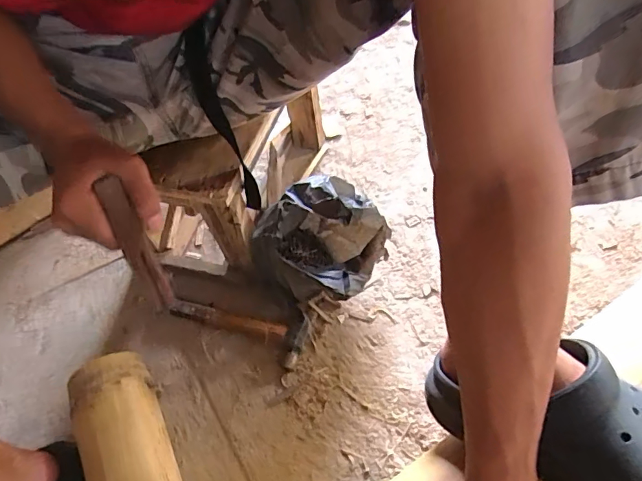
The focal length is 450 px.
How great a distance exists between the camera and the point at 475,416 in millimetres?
309

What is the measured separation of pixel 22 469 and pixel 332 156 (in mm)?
635

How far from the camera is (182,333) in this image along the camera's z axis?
0.67 m

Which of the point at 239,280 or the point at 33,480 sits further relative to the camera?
the point at 239,280

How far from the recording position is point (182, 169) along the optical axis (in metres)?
0.57

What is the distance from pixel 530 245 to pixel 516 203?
0.03 m

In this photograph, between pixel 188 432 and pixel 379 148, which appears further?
pixel 379 148

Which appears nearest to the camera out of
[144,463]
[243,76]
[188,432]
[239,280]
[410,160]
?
[243,76]

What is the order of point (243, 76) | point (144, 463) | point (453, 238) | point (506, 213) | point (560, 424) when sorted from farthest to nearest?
point (144, 463)
point (243, 76)
point (560, 424)
point (453, 238)
point (506, 213)

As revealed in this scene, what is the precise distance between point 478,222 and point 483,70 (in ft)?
0.27

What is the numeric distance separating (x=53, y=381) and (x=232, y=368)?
0.26 metres

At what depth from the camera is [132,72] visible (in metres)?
0.46

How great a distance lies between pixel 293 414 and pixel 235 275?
21.9 cm

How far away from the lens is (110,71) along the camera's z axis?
0.45 m

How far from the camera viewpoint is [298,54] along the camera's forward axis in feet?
1.27

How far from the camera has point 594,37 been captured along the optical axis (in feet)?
0.84

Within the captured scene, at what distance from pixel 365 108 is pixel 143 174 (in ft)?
2.02

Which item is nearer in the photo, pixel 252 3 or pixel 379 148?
pixel 252 3

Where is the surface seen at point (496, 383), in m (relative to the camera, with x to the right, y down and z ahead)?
(0.111, 0.090, 0.286)

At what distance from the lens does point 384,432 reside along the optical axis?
583 millimetres

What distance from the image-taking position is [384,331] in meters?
0.65

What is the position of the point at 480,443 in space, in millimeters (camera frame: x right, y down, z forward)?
(109, 138, 309)

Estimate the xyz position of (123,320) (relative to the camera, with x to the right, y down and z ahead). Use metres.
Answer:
(-0.304, 0.123, 0.699)
